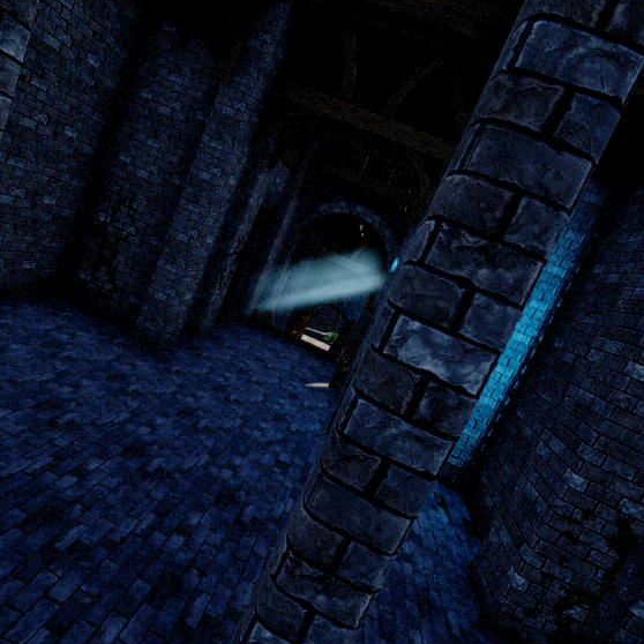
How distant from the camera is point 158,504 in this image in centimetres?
469

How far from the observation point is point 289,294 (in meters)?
23.5

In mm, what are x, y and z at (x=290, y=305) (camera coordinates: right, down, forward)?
(-2070, -1119, 23588)

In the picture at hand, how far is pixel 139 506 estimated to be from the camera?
14.9ft

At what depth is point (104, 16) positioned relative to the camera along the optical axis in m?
7.27

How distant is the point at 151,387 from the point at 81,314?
11.3 ft

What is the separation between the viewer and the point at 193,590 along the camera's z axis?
3.89 meters

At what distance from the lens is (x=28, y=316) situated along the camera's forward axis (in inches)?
304

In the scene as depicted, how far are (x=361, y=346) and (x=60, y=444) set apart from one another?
22.9 ft

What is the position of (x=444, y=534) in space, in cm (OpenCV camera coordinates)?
(218, 378, 681)

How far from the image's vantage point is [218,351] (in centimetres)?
1051

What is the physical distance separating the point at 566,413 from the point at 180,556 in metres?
5.34

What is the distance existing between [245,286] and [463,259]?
12.4 meters

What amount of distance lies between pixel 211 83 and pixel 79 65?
2634 mm

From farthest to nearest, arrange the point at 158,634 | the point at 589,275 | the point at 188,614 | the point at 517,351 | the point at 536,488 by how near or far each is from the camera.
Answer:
the point at 517,351 → the point at 589,275 → the point at 536,488 → the point at 188,614 → the point at 158,634

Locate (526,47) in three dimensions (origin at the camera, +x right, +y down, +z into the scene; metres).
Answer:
(0.78, -1.05, 1.38)

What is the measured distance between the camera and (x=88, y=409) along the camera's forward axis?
5.80m

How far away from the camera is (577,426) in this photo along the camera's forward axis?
507cm

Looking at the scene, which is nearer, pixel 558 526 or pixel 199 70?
pixel 558 526

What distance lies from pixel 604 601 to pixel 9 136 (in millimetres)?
12294

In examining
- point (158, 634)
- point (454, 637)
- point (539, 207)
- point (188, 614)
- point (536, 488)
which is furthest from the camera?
point (536, 488)

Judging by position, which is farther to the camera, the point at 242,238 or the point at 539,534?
the point at 242,238

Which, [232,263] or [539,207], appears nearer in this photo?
[539,207]
